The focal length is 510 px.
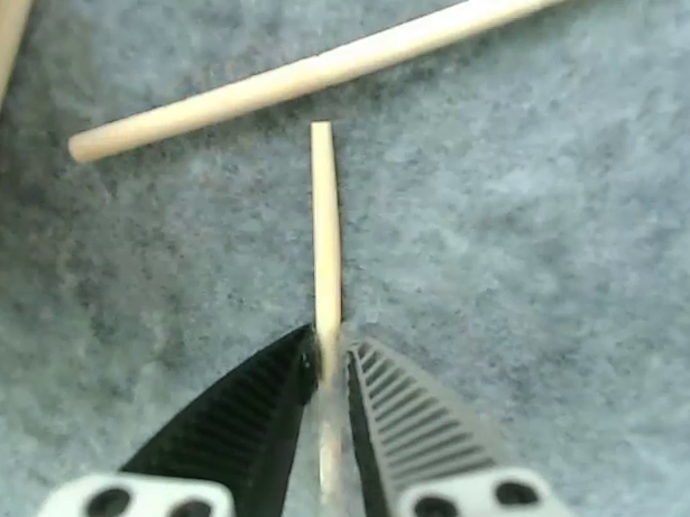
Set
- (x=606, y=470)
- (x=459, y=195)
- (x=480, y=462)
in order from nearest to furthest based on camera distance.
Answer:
(x=480, y=462), (x=459, y=195), (x=606, y=470)

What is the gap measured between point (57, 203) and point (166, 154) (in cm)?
2.9

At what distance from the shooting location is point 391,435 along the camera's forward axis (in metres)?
0.091

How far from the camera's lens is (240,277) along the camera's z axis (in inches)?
4.56

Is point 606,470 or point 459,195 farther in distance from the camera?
point 606,470

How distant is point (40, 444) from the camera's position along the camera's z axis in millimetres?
141

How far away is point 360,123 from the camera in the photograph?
3.97 inches

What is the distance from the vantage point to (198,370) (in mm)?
127

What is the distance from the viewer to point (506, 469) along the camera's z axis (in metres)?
0.079

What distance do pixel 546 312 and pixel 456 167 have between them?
0.039 metres

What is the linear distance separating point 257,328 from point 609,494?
0.102 meters

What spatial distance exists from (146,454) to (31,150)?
0.069 meters

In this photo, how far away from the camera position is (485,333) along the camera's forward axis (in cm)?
11.7

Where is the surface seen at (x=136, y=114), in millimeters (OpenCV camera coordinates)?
(-42, -29, 103)

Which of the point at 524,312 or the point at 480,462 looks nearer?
the point at 480,462

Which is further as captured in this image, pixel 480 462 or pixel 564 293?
pixel 564 293

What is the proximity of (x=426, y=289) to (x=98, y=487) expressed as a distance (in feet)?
0.236

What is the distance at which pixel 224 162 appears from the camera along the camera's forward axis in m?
0.106

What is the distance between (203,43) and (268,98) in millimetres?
16

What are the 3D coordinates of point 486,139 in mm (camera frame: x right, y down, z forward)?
(28, -23, 100)

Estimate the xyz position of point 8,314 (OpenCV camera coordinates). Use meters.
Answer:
(-0.083, 0.014, 0.125)

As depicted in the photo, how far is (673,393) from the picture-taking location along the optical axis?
12.0 centimetres

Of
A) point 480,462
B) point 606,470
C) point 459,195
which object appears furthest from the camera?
point 606,470
